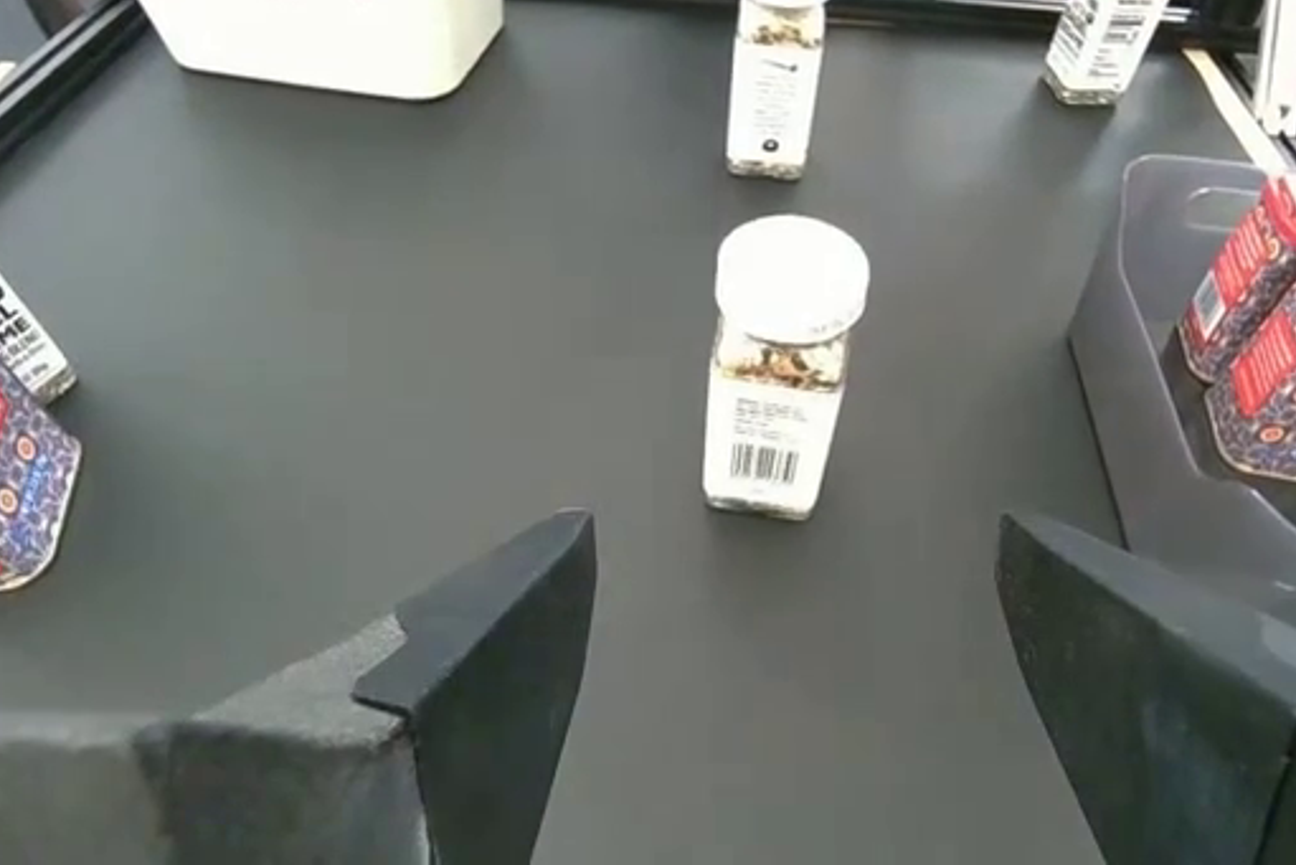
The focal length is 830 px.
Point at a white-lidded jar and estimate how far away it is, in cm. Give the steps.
Location: (795, 267)
Endpoints: (714, 360), (845, 372)
Size in the image = sqrt((845 - 714)^2 + (372 - 360)^2) = 132 px
Real size: about 4.0 cm
Distance from the camera = focal length * real size / size in the image = 830 * 4.0 / 132 = 25.2 cm
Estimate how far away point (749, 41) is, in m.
0.397
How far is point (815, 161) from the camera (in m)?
0.466
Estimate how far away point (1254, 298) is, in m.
0.339
